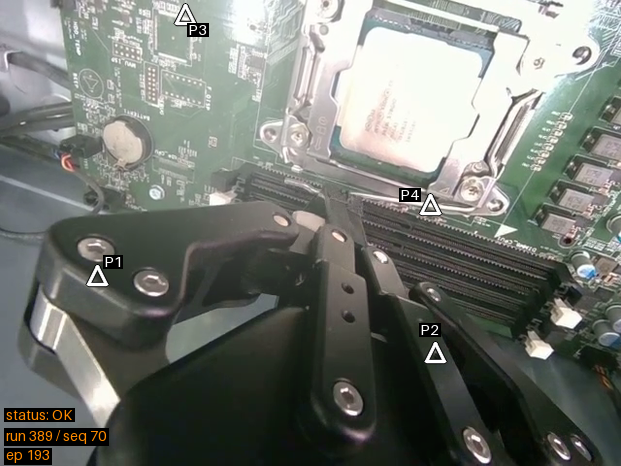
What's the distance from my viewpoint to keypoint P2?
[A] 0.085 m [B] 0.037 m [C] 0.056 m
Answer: A
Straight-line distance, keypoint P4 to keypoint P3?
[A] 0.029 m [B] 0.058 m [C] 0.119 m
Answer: C
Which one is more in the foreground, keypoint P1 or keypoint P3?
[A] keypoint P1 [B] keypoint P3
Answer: A
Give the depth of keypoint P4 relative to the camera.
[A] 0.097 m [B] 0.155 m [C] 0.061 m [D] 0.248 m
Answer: B
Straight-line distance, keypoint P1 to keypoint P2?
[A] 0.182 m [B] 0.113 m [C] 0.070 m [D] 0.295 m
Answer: C
